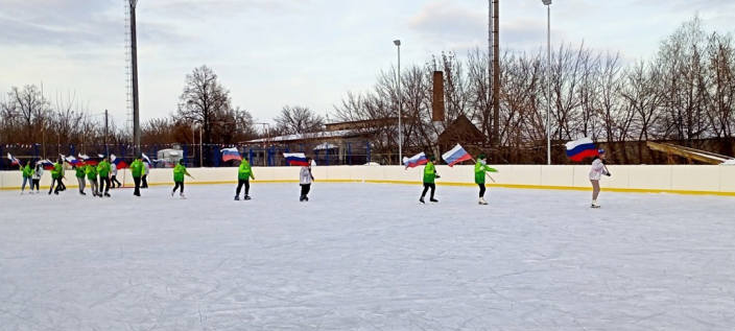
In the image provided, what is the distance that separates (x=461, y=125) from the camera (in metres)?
39.8

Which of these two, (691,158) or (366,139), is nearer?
(691,158)

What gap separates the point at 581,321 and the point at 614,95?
3454cm

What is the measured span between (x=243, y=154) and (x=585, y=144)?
19.2 meters

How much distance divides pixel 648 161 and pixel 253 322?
3377 centimetres

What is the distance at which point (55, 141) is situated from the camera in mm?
45667

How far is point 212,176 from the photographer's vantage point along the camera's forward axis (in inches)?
1296

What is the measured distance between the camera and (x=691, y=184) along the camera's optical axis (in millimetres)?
18830

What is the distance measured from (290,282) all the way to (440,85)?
125ft

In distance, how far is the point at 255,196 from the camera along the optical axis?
21076 millimetres

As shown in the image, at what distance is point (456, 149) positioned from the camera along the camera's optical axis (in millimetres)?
22725

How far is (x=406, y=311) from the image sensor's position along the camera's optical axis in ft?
16.1

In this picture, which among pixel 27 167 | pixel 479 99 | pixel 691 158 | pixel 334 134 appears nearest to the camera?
pixel 27 167

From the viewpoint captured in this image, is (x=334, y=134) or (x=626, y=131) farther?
(x=334, y=134)

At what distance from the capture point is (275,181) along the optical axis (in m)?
33.6

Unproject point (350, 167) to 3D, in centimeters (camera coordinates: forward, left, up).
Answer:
(3375, 92, -12)

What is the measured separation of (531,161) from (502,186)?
1158 centimetres

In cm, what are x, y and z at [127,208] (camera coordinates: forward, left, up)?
(1621, 614, -110)

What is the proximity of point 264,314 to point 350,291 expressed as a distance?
41.9 inches

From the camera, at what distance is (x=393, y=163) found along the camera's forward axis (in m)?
42.3

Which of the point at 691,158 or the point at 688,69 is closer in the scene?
the point at 691,158

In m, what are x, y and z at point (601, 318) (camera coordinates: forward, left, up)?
(4.60, -1.74, -1.14)

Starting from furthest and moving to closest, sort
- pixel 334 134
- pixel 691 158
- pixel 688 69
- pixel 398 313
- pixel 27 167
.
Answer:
pixel 334 134 → pixel 688 69 → pixel 691 158 → pixel 27 167 → pixel 398 313
